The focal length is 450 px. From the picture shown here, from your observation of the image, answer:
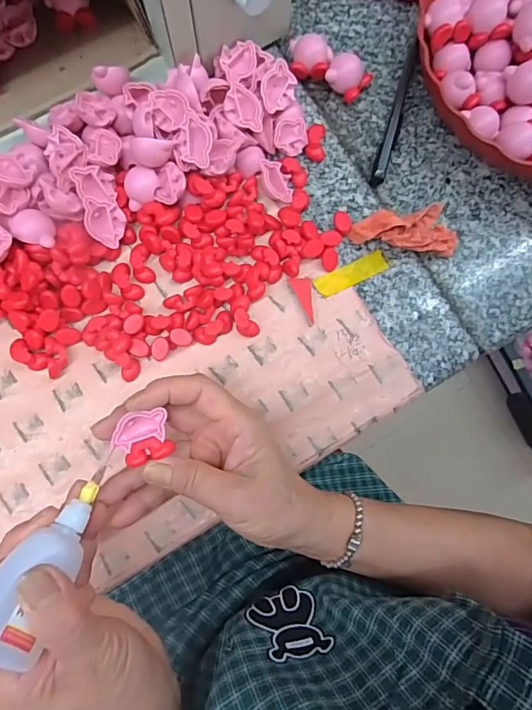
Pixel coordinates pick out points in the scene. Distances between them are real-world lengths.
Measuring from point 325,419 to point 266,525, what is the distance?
0.10m

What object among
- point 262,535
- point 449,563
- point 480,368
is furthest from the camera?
point 480,368

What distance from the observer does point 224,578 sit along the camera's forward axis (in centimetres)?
40.2

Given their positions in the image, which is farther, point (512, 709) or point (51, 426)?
point (51, 426)

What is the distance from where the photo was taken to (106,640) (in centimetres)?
23.1

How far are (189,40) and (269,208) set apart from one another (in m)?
0.14

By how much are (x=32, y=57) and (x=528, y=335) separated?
1132 mm

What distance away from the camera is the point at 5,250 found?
31.3cm

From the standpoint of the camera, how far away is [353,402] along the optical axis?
345 mm

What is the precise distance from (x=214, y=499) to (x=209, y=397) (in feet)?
0.20

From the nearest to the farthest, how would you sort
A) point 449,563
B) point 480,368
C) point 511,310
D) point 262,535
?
point 262,535 < point 449,563 < point 511,310 < point 480,368

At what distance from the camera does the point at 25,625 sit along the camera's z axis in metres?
0.22

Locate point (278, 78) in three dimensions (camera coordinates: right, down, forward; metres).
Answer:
(0.010, -0.221, 0.361)

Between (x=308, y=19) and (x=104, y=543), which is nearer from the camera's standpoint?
(x=104, y=543)

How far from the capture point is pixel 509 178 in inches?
15.34

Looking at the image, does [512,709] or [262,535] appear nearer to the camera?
[512,709]

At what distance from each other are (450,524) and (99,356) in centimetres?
28.5

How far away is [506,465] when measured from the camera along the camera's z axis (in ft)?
3.69

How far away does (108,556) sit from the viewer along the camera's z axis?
1.063 feet

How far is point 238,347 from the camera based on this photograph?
0.35 metres

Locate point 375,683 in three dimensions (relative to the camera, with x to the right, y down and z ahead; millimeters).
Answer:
(59, 175, 241)

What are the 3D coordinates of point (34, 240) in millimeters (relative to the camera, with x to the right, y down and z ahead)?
(-166, -82, 323)

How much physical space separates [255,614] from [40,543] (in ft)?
0.52
